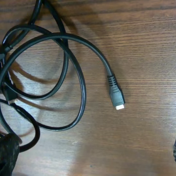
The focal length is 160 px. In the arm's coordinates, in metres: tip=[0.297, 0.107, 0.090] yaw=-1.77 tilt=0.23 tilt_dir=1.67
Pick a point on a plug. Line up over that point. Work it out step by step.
Plug: at (115, 96)
Spot straight below the gripper: (115, 79)
Gap right in the picture ≈ 0.002 m
Gap up in the picture ≈ -0.019 m
Picture right, in the arm's axes = (cos(yaw), sin(yaw)) = (cos(-1.77), sin(-1.77)) = (-0.198, -0.980)
Picture up, in the arm's axes = (-sin(yaw), cos(yaw)) = (0.980, -0.198)
Move = gap right × picture right + gap up × picture up = 0.002 × (-0.198, -0.980) + (-0.019) × (0.980, -0.198) = (-0.019, 0.002) m
Target = tip + move = (0.297, 0.107) + (-0.019, 0.002) = (0.278, 0.109) m
Length of the move = √((-0.019)² + 0.002²) = 0.019 m
Lined up before the move (within 0.02 m)? 0.019 < 0.02, so yes
